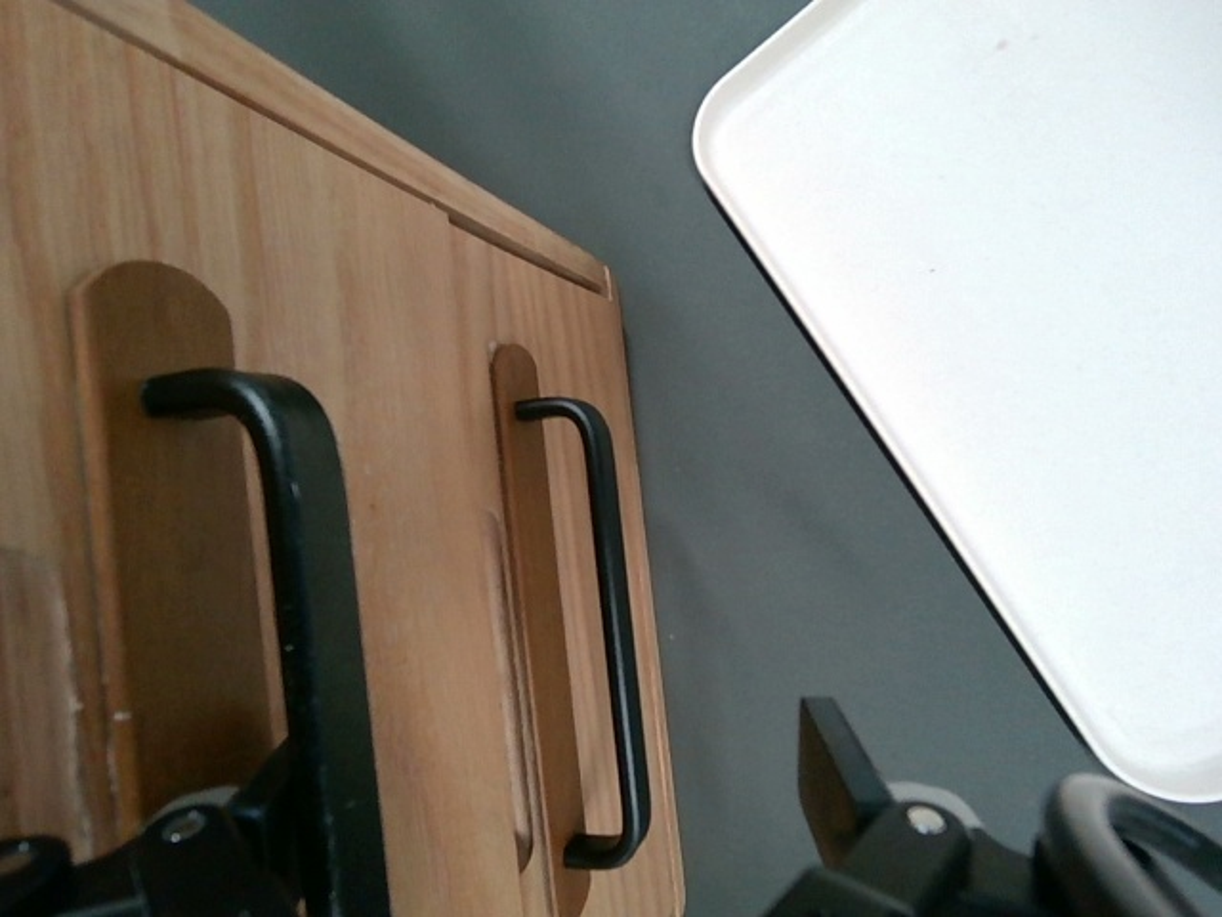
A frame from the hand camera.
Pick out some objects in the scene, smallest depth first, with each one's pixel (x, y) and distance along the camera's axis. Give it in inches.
- wooden cabinet: [342, 260], 7.4 in
- white tray: [997, 222], 13.0 in

